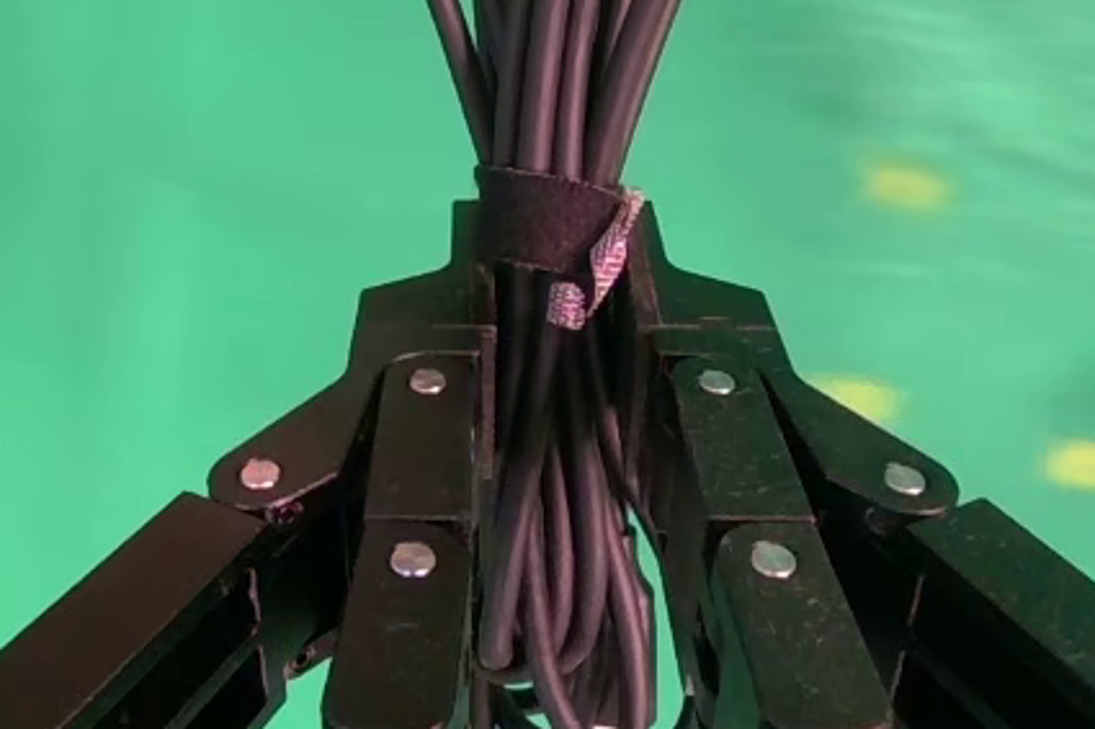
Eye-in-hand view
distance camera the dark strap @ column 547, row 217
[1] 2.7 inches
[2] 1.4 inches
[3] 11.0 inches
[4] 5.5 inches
[4]
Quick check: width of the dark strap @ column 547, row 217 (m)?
0.016 metres
